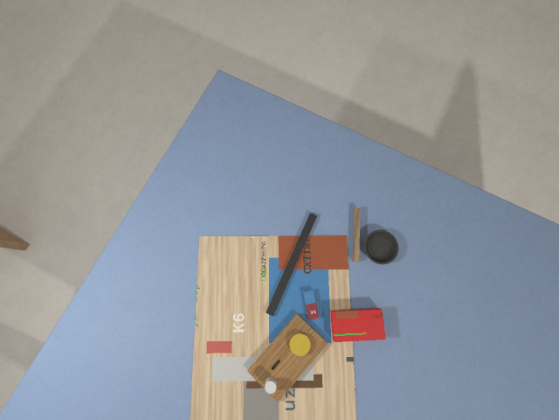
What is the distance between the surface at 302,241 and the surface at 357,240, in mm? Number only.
102
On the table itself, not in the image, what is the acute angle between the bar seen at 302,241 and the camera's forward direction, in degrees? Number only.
24
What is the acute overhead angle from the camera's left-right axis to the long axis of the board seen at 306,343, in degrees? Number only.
47
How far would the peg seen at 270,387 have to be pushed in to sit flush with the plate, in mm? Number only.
24
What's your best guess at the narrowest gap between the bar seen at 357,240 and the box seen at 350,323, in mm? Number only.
84
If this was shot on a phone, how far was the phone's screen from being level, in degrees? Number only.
13
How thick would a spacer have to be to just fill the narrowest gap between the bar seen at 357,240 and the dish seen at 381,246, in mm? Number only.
8
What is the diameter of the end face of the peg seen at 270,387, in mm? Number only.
18
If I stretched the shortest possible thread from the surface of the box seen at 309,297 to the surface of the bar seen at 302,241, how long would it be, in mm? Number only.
31
